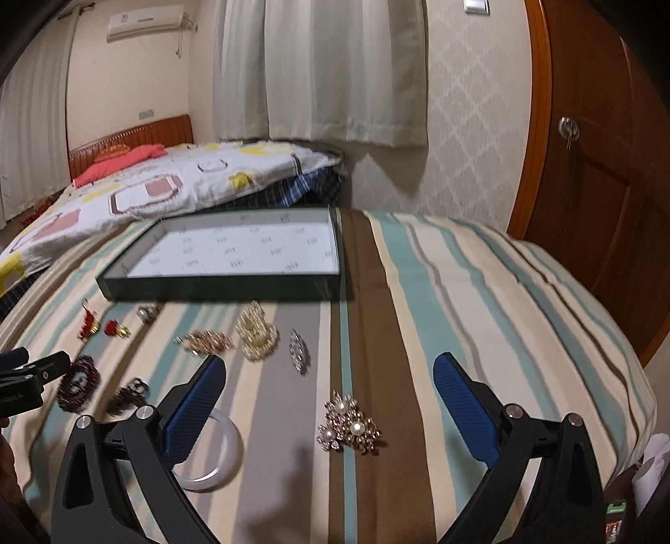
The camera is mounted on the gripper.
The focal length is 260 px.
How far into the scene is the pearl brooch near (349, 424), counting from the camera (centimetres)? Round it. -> 15
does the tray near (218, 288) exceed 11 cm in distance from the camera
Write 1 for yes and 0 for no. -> 1
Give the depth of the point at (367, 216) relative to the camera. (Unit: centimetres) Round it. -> 49
